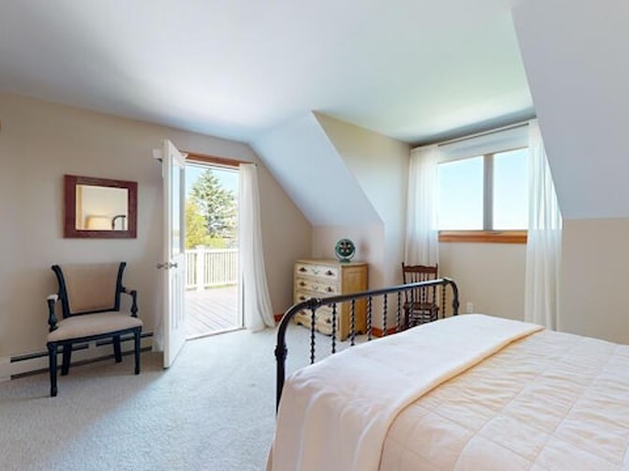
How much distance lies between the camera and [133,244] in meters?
3.57

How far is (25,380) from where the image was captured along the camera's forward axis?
294 cm

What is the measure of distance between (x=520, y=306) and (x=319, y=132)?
2626mm

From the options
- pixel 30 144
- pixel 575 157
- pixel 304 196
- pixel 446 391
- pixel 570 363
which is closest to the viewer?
pixel 446 391

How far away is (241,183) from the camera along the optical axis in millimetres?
4270

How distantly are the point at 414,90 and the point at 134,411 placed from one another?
3099 mm

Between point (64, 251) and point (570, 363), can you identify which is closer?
point (570, 363)

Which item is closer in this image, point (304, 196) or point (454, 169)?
point (454, 169)

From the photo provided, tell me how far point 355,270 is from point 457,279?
116cm

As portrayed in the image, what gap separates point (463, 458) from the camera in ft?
2.46

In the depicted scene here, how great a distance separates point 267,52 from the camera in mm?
2152

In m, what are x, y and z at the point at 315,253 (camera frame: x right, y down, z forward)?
(0.03, 0.26, 4.83)

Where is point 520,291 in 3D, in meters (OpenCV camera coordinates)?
(2.02, 0.54, 3.03)

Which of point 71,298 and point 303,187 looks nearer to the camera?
point 71,298

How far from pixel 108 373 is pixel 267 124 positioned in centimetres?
273

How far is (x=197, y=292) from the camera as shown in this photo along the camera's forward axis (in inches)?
256

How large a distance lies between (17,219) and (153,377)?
1.77 m

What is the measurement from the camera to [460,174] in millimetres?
3616

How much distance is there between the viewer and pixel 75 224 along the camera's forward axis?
10.8ft

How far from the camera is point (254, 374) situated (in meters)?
2.89

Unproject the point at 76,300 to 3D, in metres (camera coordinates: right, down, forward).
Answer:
(-2.08, 0.57, 3.14)

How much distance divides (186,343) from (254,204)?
177cm

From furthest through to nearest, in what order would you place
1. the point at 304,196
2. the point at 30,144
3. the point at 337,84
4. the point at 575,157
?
1. the point at 304,196
2. the point at 30,144
3. the point at 337,84
4. the point at 575,157
